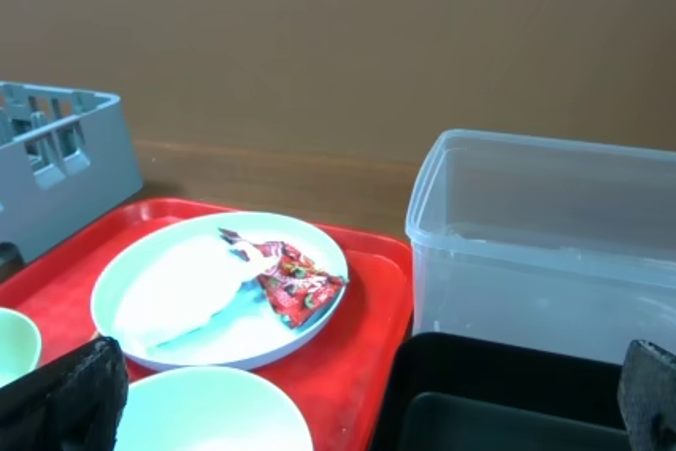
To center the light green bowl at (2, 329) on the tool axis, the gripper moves 0.22m to the left and 0.14m down.
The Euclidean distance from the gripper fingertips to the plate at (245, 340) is 0.28m.
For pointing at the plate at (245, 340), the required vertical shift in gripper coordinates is down.
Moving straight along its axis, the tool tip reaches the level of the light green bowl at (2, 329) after 0.17m.
